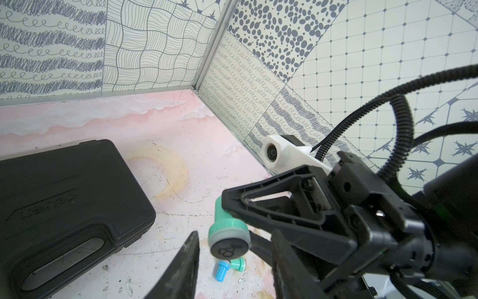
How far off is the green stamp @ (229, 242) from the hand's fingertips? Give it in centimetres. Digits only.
0.7

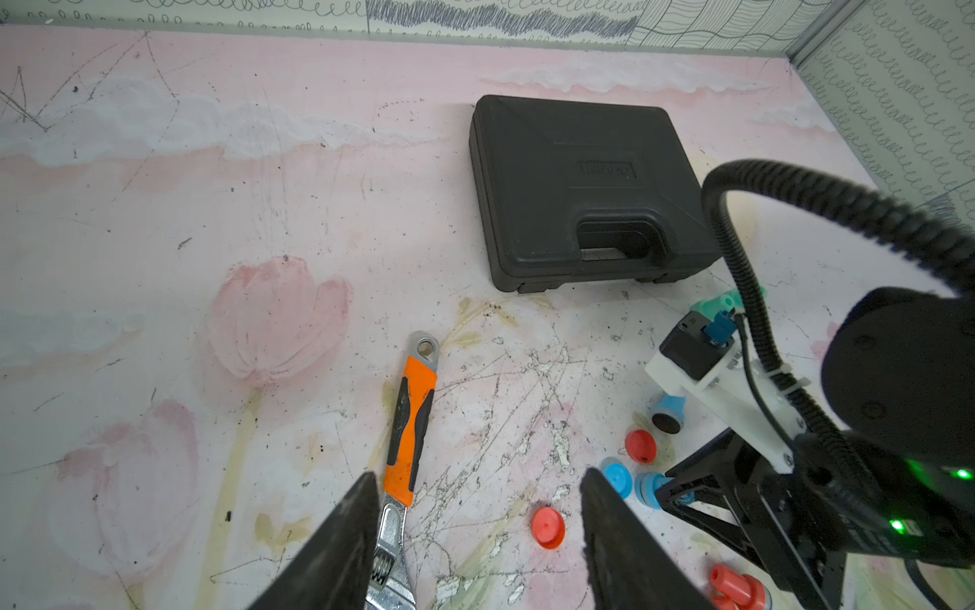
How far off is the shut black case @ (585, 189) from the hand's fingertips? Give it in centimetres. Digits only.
28.7

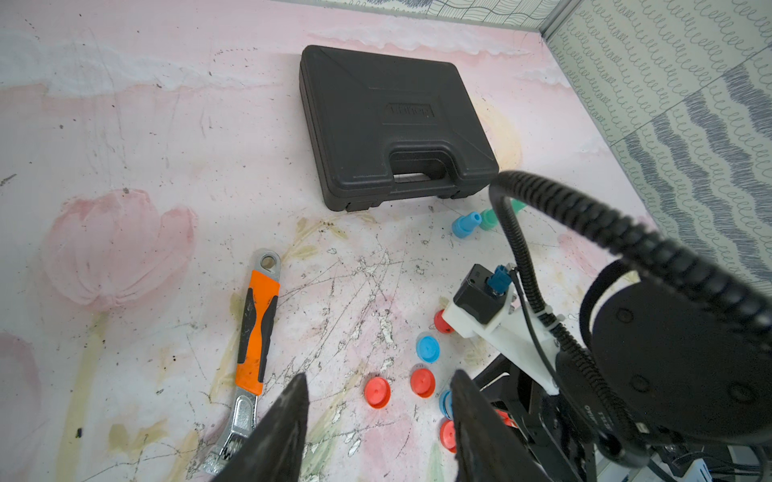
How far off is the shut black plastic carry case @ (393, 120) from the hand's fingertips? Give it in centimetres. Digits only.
28.7

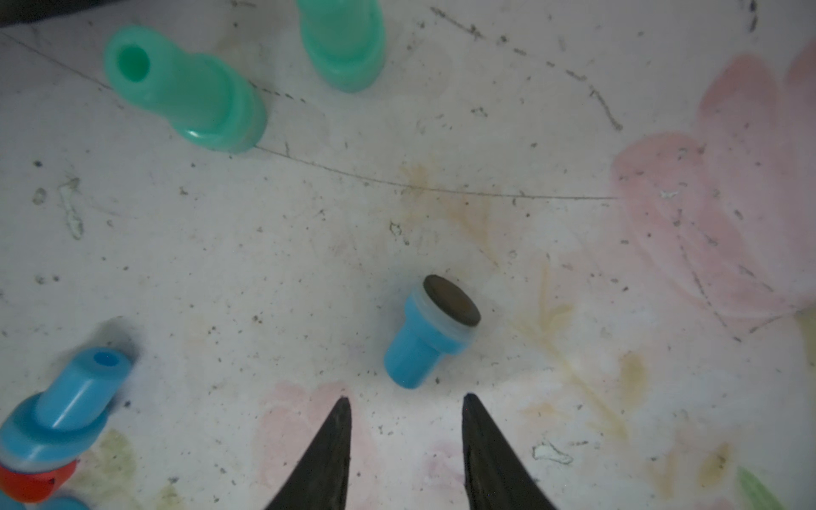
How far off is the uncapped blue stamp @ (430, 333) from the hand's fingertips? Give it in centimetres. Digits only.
2.7

